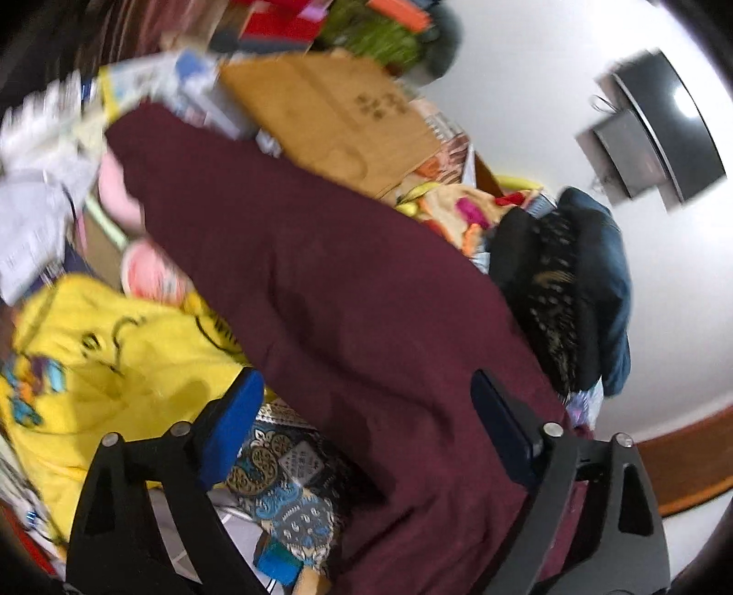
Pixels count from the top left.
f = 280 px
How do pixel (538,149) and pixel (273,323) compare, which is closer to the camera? pixel (273,323)
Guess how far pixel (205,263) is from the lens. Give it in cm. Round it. 17
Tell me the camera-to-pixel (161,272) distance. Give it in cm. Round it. 17
